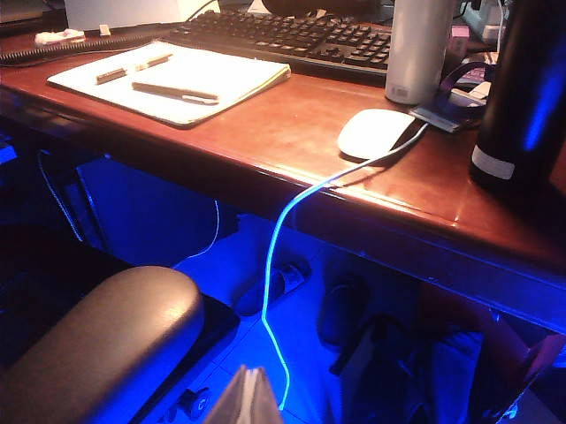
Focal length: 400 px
The white mouse at (x=376, y=132) sits 43 centimetres from the camera.
Relative to the end effector, the white mouse at (x=376, y=132) falls on the right.
